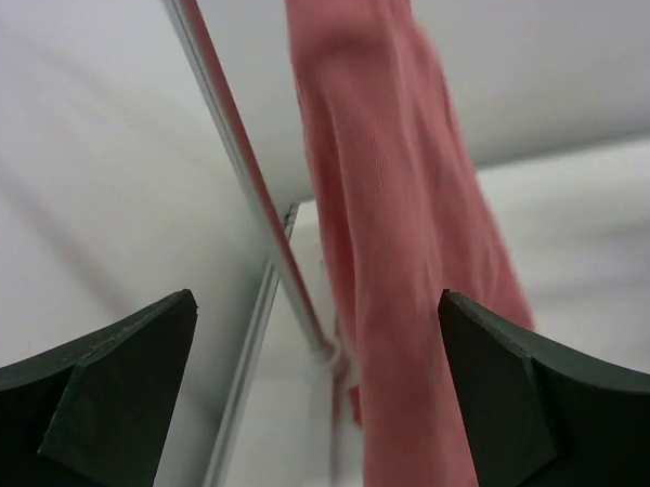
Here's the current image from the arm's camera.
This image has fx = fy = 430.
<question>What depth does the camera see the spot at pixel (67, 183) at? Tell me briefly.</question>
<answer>The camera is 18.8 in from the spot at pixel (67, 183).</answer>
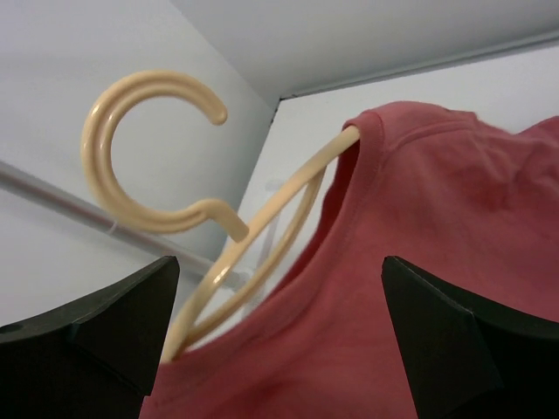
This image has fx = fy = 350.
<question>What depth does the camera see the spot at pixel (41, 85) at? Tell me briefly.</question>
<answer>The camera is 19.9 in from the spot at pixel (41, 85).</answer>
